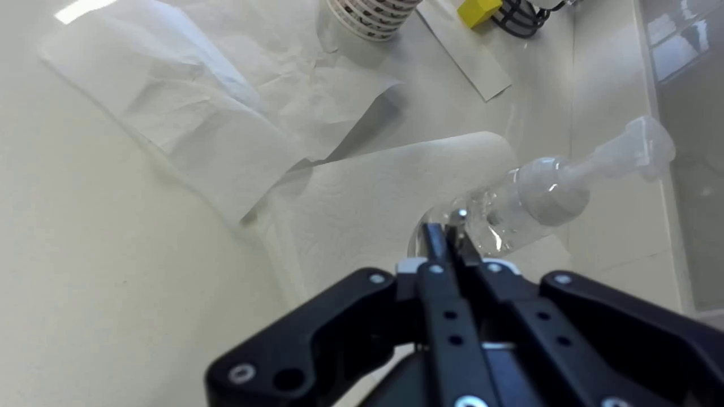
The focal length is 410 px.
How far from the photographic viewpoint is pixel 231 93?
271 millimetres

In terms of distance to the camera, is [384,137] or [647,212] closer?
[384,137]

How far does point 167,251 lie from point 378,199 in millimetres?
154

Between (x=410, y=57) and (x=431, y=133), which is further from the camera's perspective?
(x=410, y=57)

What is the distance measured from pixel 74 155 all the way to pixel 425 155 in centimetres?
26.3

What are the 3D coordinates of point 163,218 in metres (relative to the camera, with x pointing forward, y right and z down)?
(0.245, -0.119, 0.008)

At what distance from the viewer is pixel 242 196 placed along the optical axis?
0.852 ft

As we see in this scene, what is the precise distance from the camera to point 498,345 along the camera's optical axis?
0.319 ft

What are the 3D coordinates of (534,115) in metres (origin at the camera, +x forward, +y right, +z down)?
(0.537, 0.219, -0.117)

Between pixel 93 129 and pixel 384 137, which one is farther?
pixel 384 137

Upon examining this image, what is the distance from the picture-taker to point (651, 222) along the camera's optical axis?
38.6 centimetres

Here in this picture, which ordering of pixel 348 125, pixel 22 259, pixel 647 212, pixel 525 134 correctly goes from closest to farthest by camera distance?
pixel 22 259 → pixel 348 125 → pixel 647 212 → pixel 525 134

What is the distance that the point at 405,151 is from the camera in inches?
14.50

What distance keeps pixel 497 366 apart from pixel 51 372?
0.206 meters

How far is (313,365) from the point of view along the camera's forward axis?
0.304 feet

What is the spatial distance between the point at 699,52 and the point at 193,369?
644 millimetres

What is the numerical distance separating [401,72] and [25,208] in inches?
12.92

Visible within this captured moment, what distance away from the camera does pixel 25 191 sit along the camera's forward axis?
0.215 metres

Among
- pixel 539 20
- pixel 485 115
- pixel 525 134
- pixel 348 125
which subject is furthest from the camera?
pixel 539 20

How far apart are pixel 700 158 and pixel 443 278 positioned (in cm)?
44.1

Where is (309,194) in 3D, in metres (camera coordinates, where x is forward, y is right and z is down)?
(0.276, -0.037, -0.007)

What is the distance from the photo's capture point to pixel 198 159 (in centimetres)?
25.8

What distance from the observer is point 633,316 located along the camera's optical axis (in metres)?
0.103
